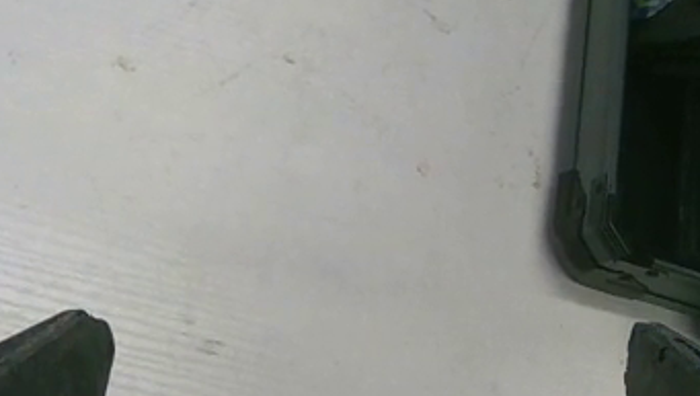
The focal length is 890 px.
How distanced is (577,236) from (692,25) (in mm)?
111

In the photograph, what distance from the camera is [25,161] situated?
0.345m

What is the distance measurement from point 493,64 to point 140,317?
0.210m

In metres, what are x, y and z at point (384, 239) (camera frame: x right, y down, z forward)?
(0.016, 0.018, 0.389)

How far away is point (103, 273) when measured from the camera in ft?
1.125

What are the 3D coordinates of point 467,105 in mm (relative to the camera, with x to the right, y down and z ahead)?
(57, -44, 425)

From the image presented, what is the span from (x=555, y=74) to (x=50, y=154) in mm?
246

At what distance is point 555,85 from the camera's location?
1.470 feet

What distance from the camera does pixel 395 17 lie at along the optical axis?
0.424 meters

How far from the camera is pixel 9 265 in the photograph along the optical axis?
0.332m

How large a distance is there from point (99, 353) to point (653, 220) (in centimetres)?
32.2

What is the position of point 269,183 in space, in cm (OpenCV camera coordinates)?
(-3.3, -0.6, 37.8)

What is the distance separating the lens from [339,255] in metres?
0.380

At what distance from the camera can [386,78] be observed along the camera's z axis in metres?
0.414

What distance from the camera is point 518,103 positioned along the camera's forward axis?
0.436m

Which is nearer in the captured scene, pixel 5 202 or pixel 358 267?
pixel 5 202

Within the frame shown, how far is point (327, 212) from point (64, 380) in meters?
0.254

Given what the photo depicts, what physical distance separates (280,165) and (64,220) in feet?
0.297

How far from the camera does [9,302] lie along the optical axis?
1.076ft
